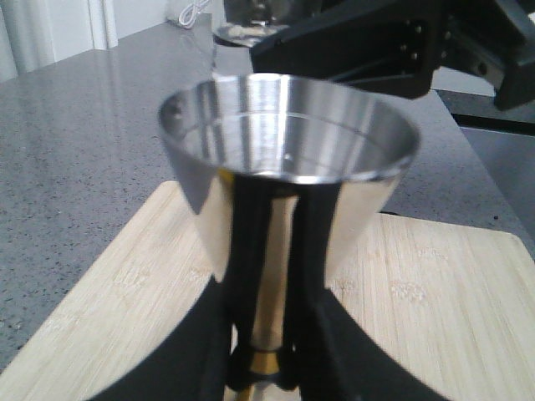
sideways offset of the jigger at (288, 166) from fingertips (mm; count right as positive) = 5
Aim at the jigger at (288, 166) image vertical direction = up
